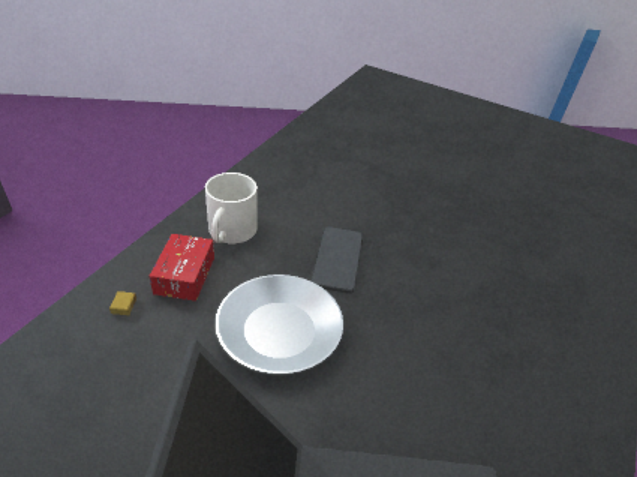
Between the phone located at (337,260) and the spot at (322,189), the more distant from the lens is the spot at (322,189).
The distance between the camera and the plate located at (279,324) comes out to 69.5 cm.
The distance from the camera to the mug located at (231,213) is 78.0 cm.
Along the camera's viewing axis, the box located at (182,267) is 71.5 cm out.
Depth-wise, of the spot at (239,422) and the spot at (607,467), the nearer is the spot at (239,422).
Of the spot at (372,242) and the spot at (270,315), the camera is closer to the spot at (270,315).
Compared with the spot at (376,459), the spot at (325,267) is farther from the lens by 23.3 cm.
